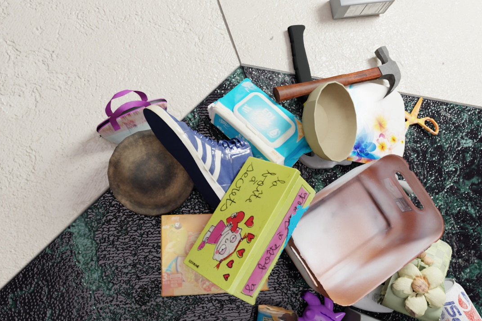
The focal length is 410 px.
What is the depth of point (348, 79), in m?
0.841
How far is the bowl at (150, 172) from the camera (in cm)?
79.2
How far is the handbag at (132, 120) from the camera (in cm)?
75.2
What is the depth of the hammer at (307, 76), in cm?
88.6
